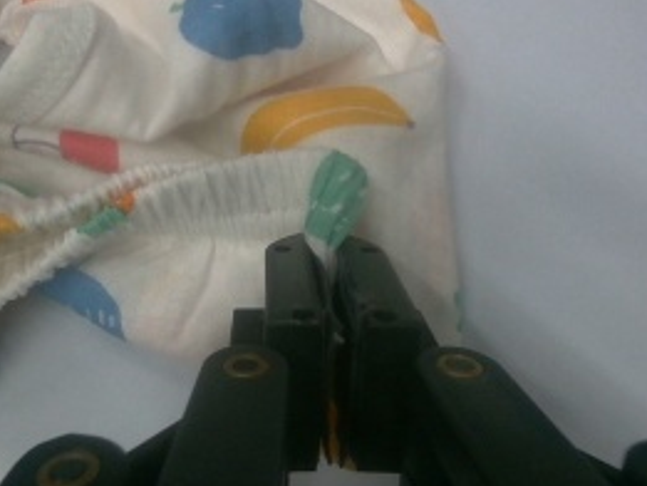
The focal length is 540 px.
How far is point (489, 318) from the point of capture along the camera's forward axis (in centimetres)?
12.0

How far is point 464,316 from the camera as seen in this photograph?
117 millimetres

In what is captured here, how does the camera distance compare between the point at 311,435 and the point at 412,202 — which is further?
the point at 412,202

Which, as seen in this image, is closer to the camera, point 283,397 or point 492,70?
point 283,397

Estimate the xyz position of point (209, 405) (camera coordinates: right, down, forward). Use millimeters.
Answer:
(-13, 18, 59)

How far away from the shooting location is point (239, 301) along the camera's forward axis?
92mm

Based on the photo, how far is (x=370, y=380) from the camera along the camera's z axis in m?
0.072

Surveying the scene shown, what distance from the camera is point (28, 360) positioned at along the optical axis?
116 millimetres

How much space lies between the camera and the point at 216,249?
95mm

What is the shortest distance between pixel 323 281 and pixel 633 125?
3.64 inches

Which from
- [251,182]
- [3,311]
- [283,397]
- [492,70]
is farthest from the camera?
[492,70]

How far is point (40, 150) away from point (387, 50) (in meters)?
0.074

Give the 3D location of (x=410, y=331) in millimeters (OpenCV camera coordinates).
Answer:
(11, 11, 72)

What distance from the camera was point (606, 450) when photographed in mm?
112

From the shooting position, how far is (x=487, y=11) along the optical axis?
14.5 cm

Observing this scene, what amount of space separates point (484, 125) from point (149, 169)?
0.268 ft

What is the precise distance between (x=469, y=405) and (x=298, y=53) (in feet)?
0.244

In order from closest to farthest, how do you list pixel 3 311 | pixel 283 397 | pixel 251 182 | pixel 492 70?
1. pixel 283 397
2. pixel 251 182
3. pixel 3 311
4. pixel 492 70

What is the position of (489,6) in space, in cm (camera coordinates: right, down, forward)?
(4.3, -6.1, 14.6)

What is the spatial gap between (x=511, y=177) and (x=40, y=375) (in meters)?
0.117

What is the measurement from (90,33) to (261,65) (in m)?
0.034

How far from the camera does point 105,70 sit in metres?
0.102

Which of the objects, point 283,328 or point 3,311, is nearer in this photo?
point 283,328
